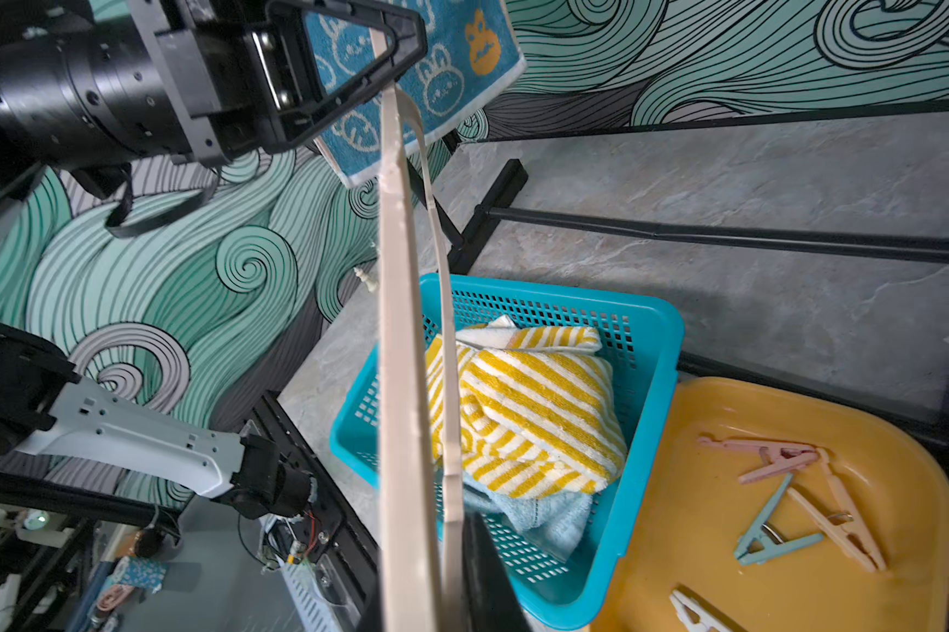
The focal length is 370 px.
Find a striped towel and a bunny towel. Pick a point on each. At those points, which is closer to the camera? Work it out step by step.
Striped towel: at (543, 442), depth: about 31.1 cm
Bunny towel: at (474, 62), depth: about 39.6 cm
Comparison: 31.1 < 39.6
Closer to the camera: striped towel
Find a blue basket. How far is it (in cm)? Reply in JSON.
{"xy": [561, 590], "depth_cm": 29.2}
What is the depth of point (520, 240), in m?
0.63
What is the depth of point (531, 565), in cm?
32.0
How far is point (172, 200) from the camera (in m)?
0.62
